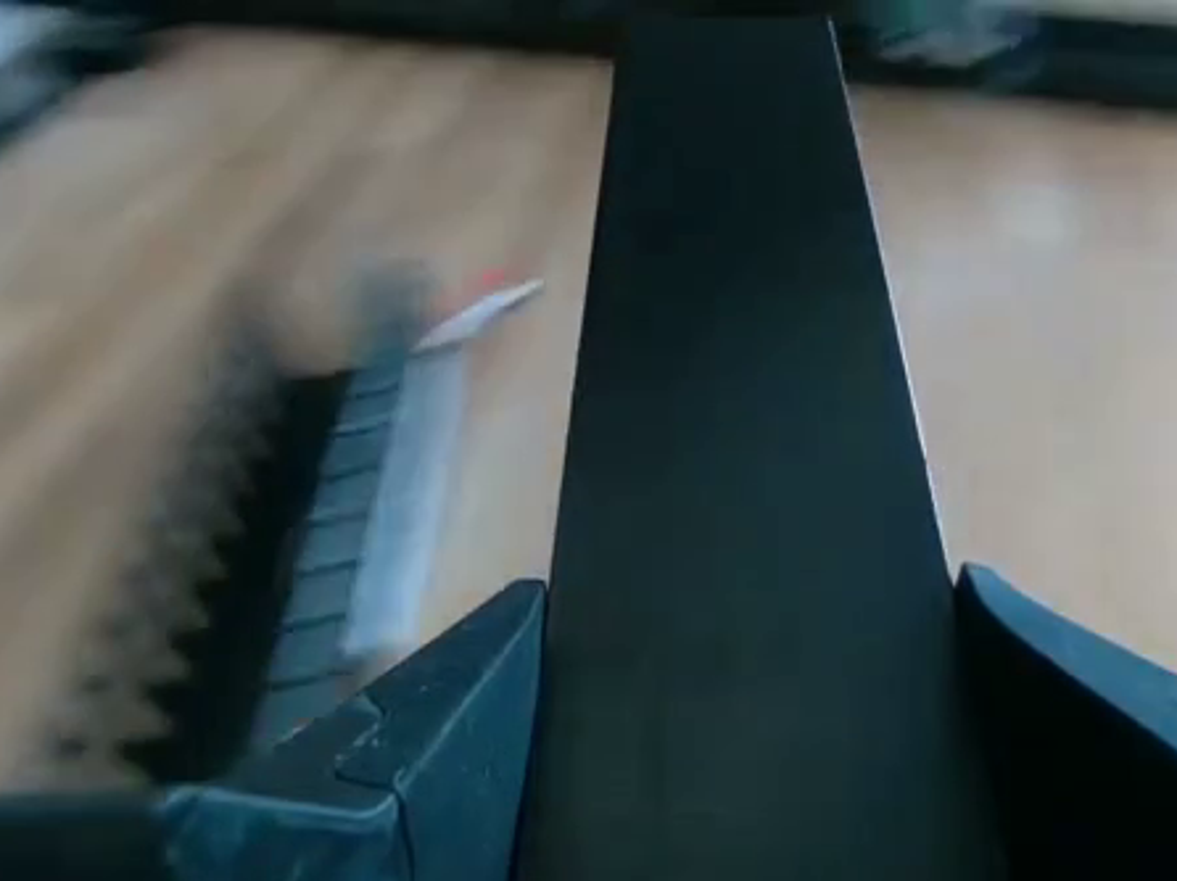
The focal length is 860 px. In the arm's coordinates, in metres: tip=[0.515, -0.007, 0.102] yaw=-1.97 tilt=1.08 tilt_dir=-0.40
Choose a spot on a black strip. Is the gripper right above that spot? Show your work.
Black strip: at (758, 813)
Where the gripper would land: (750, 621)
Gap right in the picture: about -0.001 m
Gap up in the picture: about -0.028 m
Picture right, in the arm's axes = (cos(yaw), sin(yaw)) = (cos(-1.97), sin(-1.97)) = (-0.389, -0.921)
Picture up, in the arm's axes = (-sin(yaw), cos(yaw)) = (0.921, -0.389)
Move = gap right * picture right + gap up * picture up = -0.001 * (-0.389, -0.921) + (-0.028) * (0.921, -0.389) = (-0.025, 0.012) m
Goal = tip + move = (0.515, -0.007) + (-0.025, 0.012) = (0.490, 0.005) m
Distance to move = sqrt((-0.025)^2 + 0.012^2) = 0.028 m
Lined up (within 0.02 m)? 0.028 >= 0.02, so no
